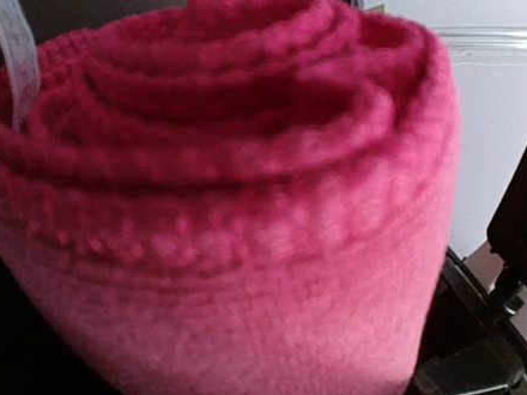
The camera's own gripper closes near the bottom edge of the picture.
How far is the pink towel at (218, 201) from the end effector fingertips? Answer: 7.8 cm.
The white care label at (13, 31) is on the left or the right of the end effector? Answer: Left.
